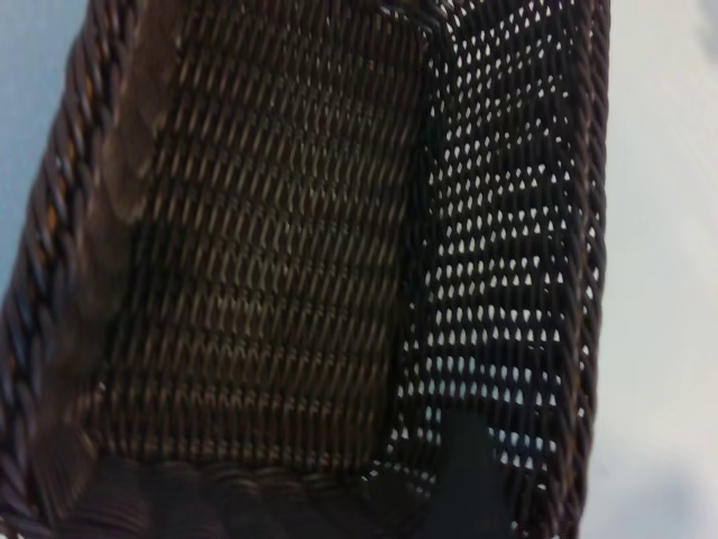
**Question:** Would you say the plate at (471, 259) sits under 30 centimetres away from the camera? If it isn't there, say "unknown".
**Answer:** unknown

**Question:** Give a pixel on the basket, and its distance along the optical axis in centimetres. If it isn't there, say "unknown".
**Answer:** (279, 257), 21.1 centimetres

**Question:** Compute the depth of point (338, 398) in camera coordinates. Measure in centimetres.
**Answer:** The depth is 21.2 centimetres.

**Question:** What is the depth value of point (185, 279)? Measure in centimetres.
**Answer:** Approximately 19.5 centimetres.

